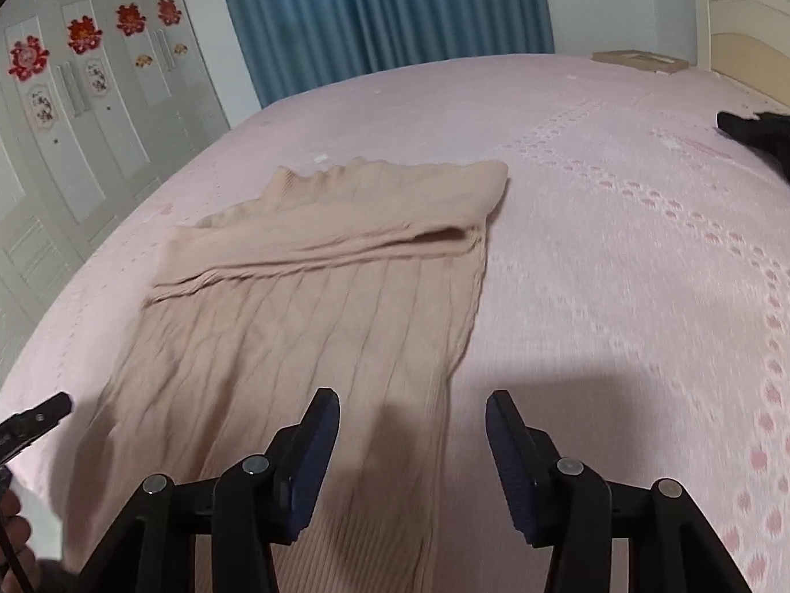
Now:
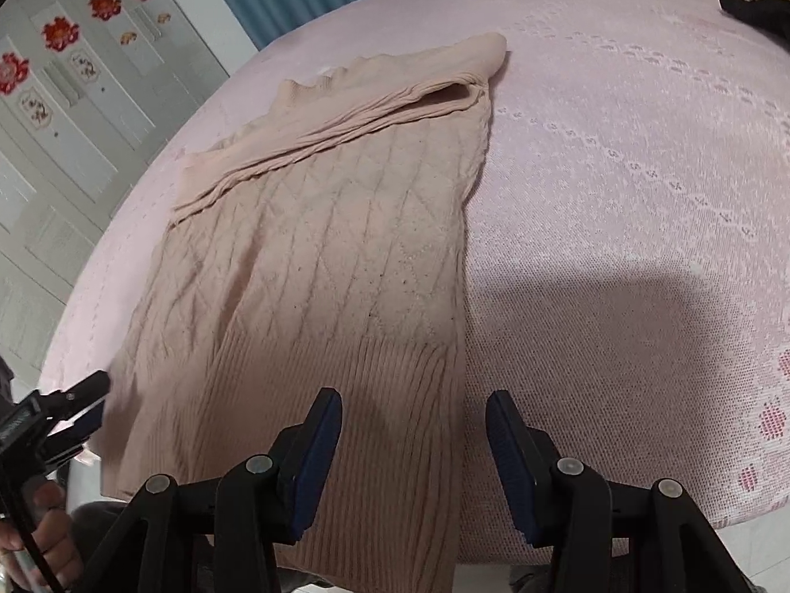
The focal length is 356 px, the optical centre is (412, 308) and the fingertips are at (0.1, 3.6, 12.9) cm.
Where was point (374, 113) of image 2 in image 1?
[367, 242]
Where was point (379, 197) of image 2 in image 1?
[365, 358]
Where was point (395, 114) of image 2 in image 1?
[388, 248]
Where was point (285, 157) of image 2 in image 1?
[271, 267]
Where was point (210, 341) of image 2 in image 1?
[187, 465]
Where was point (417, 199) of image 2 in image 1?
[404, 372]
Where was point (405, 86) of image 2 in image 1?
[401, 219]
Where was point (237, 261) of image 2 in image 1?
[217, 386]
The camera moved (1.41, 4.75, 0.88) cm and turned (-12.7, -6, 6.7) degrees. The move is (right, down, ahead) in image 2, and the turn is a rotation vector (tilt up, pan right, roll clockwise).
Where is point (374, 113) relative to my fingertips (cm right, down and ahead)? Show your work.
In image 1: (367, 242)
Lens distortion: too large to triangulate
Depth by eye ~ 25.3 cm
Right of the camera ~ -3.0 cm
Down from the camera ~ -15.6 cm
From the fingertips = (right, down, depth) - fingertips = (-3.0, -15.6, 25.3) - (0.1, 3.6, 12.9) = (-3.1, -19.2, 12.4) cm
Would closing now pinch that exact spot? no
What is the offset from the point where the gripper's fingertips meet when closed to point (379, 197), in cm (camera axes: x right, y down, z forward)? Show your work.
In image 1: (365, 358)
Lens distortion: small
With the camera's turn undone = (365, 358) rotated by (12.7, 6, -6.7) degrees = (404, 282)
Disparity in y = 282 - 197 = 85 px
Pixels from centre = 282 - 308 = -26 px
Depth = (focal length * move down - pixels from centre * move ahead) / disparity = (356 * 4.75 - (-26) * 0.88) / 85 = (1691 - (-22.88)) / 85 = 1713.88 / 85 = 20.2 cm
Right of the camera ~ -1.9 cm
Down from the camera ~ -6.5 cm
From the fingertips = (right, down, depth) - fingertips = (-1.9, -6.5, 20.2) - (0.1, 3.6, 12.9) = (-2.0, -10.1, 7.3) cm
Would closing now pinch that exact spot? no
